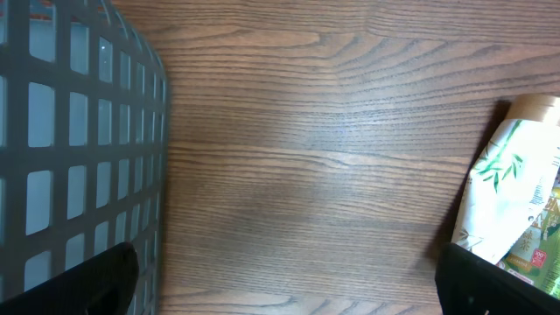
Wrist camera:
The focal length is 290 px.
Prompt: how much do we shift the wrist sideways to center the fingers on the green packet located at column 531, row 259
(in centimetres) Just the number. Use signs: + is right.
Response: 24

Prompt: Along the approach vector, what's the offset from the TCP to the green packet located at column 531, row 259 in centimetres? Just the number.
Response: 13

